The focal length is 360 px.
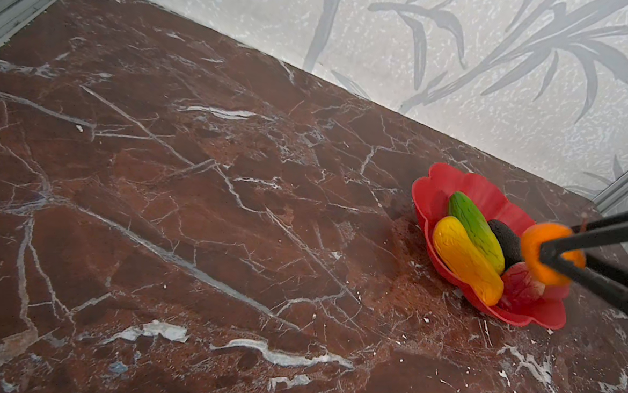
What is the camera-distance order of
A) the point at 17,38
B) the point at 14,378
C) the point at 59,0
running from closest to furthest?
the point at 14,378, the point at 17,38, the point at 59,0

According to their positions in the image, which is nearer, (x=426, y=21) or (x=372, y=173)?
(x=372, y=173)

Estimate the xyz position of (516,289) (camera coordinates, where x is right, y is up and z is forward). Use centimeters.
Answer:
(26.2, -11.2, 43.3)

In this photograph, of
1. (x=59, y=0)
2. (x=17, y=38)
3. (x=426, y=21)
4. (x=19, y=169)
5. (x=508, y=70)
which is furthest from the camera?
(x=508, y=70)

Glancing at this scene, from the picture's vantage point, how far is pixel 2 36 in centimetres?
42.8

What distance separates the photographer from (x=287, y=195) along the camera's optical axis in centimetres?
43.6

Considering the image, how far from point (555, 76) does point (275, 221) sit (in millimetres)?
637

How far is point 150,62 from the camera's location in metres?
0.495

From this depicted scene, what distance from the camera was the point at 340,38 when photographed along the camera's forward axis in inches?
25.51

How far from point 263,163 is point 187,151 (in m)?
0.086

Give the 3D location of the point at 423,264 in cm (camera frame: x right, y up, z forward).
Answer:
(14.4, -8.2, 45.1)

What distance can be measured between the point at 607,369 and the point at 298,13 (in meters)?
0.697

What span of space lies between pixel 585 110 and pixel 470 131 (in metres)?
0.246

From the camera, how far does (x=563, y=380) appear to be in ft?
1.360

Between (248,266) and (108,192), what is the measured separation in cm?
13.9

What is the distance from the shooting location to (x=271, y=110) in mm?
534

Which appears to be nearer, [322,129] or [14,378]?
[14,378]

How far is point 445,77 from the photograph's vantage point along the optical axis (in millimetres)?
684

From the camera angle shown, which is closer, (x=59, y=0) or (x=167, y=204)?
(x=167, y=204)

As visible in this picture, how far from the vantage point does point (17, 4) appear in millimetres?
492

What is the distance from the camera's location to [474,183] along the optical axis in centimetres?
54.9

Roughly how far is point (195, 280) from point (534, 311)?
397mm

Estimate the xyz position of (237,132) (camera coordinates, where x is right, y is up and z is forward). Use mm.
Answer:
(-93, 74, 473)
